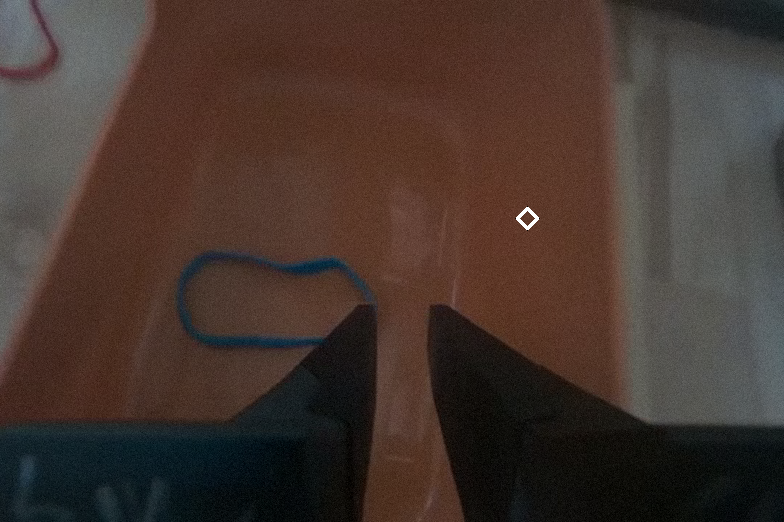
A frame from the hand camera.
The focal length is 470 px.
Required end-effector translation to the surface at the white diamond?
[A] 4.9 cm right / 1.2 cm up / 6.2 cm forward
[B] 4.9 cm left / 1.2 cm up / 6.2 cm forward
A
